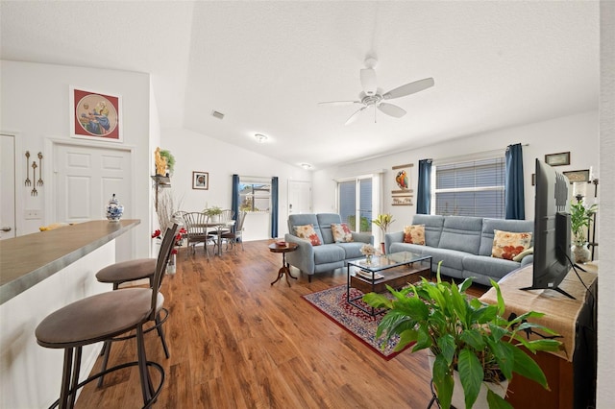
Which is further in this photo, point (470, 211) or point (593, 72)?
point (470, 211)

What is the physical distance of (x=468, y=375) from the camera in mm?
650

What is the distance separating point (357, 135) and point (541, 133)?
264 cm

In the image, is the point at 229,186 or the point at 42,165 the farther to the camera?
the point at 229,186

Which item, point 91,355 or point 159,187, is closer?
point 91,355

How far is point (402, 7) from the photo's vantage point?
6.10 feet

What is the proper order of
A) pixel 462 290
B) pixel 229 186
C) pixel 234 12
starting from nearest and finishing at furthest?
pixel 462 290, pixel 234 12, pixel 229 186

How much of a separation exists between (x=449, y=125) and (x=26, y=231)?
584 cm

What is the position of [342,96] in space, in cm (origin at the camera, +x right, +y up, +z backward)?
(49, 152, -322)

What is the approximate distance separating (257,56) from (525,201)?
422cm

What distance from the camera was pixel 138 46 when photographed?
2.63 m

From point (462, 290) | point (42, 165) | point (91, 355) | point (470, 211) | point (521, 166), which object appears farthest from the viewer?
point (470, 211)

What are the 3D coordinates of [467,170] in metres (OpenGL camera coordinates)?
(2.86, 0.61, -4.09)

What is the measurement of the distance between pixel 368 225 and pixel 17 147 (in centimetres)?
609

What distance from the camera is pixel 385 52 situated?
2.31 m

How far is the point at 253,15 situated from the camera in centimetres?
219

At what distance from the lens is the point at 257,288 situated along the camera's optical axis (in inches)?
120

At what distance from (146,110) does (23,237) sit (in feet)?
9.04

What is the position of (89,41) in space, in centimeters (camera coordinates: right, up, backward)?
(-236, 177, -248)

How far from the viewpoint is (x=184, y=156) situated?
19.5 ft

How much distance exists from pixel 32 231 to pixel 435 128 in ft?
18.6

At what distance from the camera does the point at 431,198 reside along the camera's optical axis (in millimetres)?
4570

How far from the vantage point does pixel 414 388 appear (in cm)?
143
